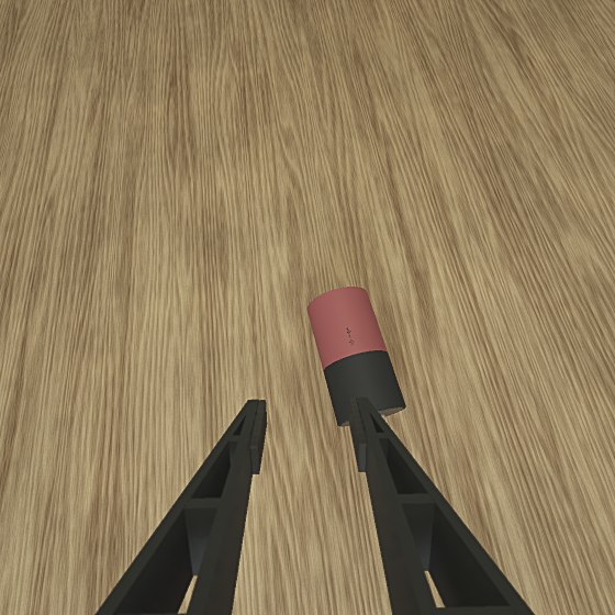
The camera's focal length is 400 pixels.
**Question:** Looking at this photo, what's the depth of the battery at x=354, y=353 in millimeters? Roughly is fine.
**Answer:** 181 mm.

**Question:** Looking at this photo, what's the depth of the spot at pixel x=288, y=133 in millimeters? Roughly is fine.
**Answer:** 282 mm.

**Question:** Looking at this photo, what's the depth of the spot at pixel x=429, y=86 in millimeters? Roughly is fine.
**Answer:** 292 mm.

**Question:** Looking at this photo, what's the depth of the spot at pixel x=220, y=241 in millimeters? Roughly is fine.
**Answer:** 249 mm.

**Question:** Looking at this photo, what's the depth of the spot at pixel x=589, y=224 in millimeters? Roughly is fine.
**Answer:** 238 mm.

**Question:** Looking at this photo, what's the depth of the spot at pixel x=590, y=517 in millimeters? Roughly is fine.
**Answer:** 178 mm.

